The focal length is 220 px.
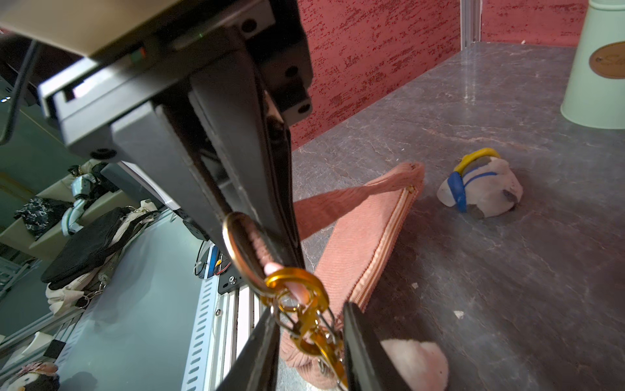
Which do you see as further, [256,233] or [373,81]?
[373,81]

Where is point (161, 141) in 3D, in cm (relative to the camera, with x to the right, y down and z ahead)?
(-4.9, -1.6, 7.4)

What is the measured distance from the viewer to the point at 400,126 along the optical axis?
49.2cm

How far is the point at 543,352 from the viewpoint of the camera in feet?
0.617

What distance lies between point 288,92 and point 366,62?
0.612m

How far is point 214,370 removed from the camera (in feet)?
0.995

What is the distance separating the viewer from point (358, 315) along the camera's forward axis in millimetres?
86

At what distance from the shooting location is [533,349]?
192 millimetres

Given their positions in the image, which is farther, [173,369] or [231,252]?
[173,369]

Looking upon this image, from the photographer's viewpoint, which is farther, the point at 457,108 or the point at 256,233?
the point at 457,108

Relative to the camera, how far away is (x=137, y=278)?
55.1 cm

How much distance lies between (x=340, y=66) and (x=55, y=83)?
0.636m

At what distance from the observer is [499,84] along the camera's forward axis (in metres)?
0.441

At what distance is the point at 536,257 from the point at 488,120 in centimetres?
25.3

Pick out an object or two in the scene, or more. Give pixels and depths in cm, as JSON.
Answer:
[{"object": "gold clasp", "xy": [311, 325], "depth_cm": 8.5}, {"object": "blue-and-yellow toy charm", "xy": [480, 186], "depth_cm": 25.9}]

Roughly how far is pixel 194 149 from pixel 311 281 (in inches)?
2.40

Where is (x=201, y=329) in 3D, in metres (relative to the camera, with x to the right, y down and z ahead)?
(-0.176, 0.211, 0.360)

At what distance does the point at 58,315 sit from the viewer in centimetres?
51.7
